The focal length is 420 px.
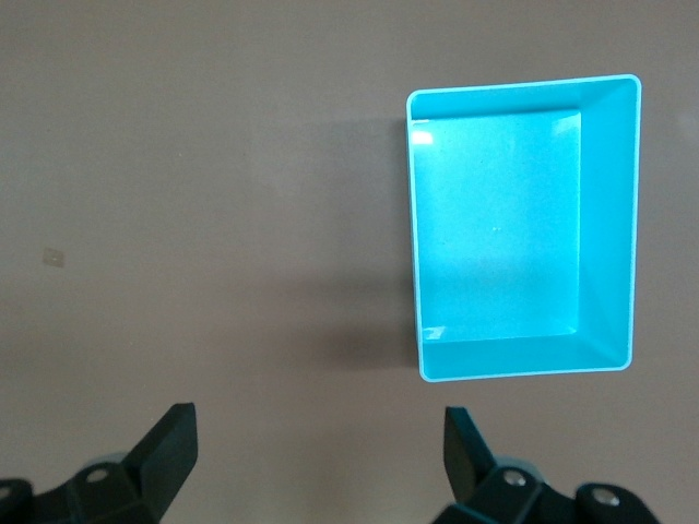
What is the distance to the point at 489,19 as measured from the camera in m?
0.523

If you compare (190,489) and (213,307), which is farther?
(190,489)

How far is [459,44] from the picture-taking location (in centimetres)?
52.7

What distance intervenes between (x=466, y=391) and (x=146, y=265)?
474 mm

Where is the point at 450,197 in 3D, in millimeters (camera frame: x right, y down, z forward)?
(128, -87, 552)

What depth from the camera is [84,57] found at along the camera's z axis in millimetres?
539

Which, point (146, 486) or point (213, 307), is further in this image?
point (213, 307)

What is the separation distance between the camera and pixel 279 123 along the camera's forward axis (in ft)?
1.788

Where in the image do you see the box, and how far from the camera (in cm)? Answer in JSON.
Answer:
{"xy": [606, 218], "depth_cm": 50.3}

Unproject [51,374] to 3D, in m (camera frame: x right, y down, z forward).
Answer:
(-0.430, 0.159, 0.599)

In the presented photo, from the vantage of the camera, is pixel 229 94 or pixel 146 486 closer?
pixel 146 486

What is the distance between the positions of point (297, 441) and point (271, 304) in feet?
0.671

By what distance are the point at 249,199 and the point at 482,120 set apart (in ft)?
1.043

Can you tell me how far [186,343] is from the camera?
58.8 cm

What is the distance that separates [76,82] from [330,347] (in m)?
0.482

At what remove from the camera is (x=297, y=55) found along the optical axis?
53.3cm

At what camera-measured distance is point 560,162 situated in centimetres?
54.3

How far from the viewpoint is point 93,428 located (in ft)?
1.997
